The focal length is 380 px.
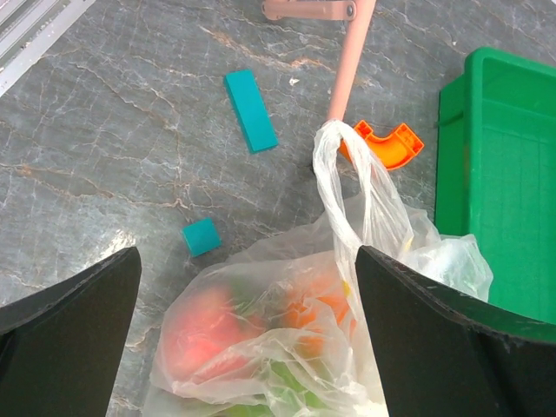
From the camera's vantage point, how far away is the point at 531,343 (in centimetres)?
6.1

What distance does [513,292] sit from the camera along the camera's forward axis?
412 mm

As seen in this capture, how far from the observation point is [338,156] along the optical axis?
1.219 ft

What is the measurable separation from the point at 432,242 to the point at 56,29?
34.2cm

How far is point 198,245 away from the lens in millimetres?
296

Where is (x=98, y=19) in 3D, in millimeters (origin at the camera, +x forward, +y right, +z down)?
(320, -158, -167)

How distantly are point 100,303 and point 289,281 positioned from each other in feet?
0.475

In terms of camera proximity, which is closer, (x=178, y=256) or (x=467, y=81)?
(x=178, y=256)

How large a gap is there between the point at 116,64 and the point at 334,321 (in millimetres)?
277

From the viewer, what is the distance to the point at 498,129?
435mm

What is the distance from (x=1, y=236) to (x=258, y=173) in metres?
0.215

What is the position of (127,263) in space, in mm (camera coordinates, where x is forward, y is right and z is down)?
(130, -53, 20)

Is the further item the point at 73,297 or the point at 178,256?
the point at 178,256

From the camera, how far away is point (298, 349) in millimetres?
207

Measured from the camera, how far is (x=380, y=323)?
0.414 feet

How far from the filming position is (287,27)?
0.375 m

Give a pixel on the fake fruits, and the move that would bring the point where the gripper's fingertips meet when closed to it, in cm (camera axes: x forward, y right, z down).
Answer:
(202, 323), offset (8.4, -3.5, 5.3)
